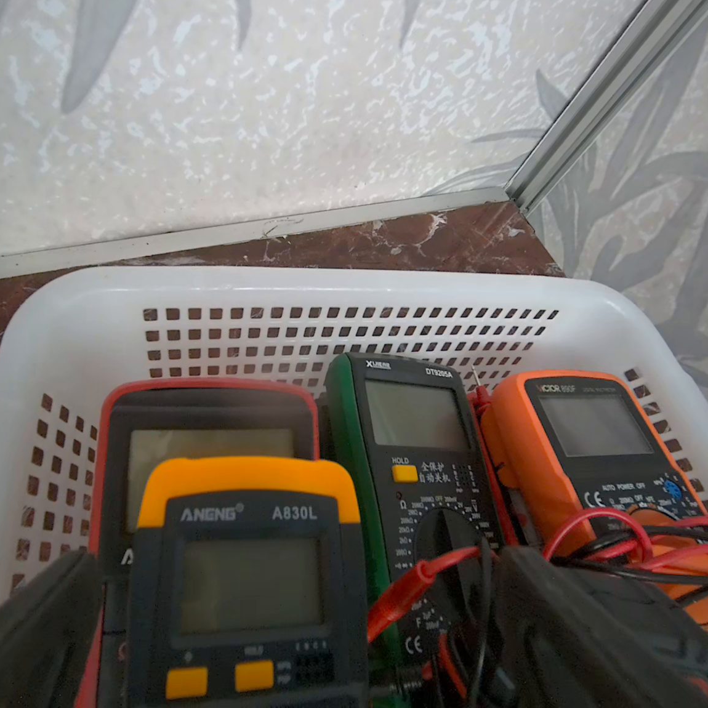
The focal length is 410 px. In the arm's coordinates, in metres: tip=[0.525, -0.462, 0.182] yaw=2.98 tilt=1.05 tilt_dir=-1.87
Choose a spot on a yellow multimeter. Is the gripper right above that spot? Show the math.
Yellow multimeter: at (249, 583)
Going straight down, the gripper lands at: (272, 581)
Offset right in the image ≈ -0.006 m
Offset up in the image ≈ 0.000 m
Image right, in the arm's axes = (cos(yaw), sin(yaw)) = (cos(2.98), sin(2.98)) = (-0.987, 0.161)
Image up, in the arm's axes = (-sin(yaw), cos(yaw)) = (-0.161, -0.987)
Move = offset right · image right + offset up · image up = -0.006 · (-0.987, 0.161) + 0.000 · (-0.161, -0.987) = (0.006, -0.001) m
Target = tip + move = (0.525, -0.462) + (0.006, -0.001) = (0.531, -0.463) m
Distance to move = √(0.006² + (-0.001)²) = 0.006 m
Lined up (within 0.02 m)? 0.006 < 0.02, so yes
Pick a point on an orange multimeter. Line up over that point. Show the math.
Orange multimeter: at (591, 429)
Going straight down, the gripper lands at: (272, 581)
Offset right in the image ≈ 0.170 m
Offset up in the image ≈ 0.068 m
Image right, in the arm's axes = (cos(yaw), sin(yaw)) = (cos(2.98), sin(2.98)) = (-0.987, 0.161)
Image up, in the arm's axes = (-sin(yaw), cos(yaw)) = (-0.161, -0.987)
Move = offset right · image right + offset up · image up = 0.170 · (-0.987, 0.161) + 0.068 · (-0.161, -0.987) = (-0.179, -0.040) m
Target = tip + move = (0.525, -0.462) + (-0.179, -0.040) = (0.346, -0.502) m
Distance to move = √((-0.179)² + (-0.040)²) = 0.183 m
Lined up before moving (within 0.02 m)? 0.183 ≥ 0.02, so no
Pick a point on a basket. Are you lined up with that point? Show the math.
Basket: at (284, 289)
Going straight down, the gripper lands at: (272, 581)
Offset right in the image ≈ 0.008 m
Offset up in the image ≈ 0.122 m
Image right, in the arm's axes = (cos(yaw), sin(yaw)) = (cos(2.98), sin(2.98)) = (-0.987, 0.161)
Image up, in the arm's axes = (-sin(yaw), cos(yaw)) = (-0.161, -0.987)
Move = offset right · image right + offset up · image up = 0.008 · (-0.987, 0.161) + 0.122 · (-0.161, -0.987) = (-0.028, -0.119) m
Target = tip + move = (0.525, -0.462) + (-0.028, -0.119) = (0.497, -0.581) m
Distance to move = √((-0.028)² + (-0.119)²) = 0.122 m
Lined up (within 0.02 m)? 0.122 ≥ 0.02, so no
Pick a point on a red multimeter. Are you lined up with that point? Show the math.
Red multimeter: at (207, 410)
Going straight down, the gripper lands at: (272, 581)
Offset right in the image ≈ -0.024 m
Offset up in the image ≈ 0.056 m
Image right, in the arm's axes = (cos(yaw), sin(yaw)) = (cos(2.98), sin(2.98)) = (-0.987, 0.161)
Image up, in the arm's axes = (-sin(yaw), cos(yaw)) = (-0.161, -0.987)
Move = offset right · image right + offset up · image up = -0.024 · (-0.987, 0.161) + 0.056 · (-0.161, -0.987) = (0.015, -0.059) m
Target = tip + move = (0.525, -0.462) + (0.015, -0.059) = (0.540, -0.521) m
Distance to move = √(0.015² + (-0.059)²) = 0.061 m
Lined up (within 0.02 m)? 0.061 ≥ 0.02, so no
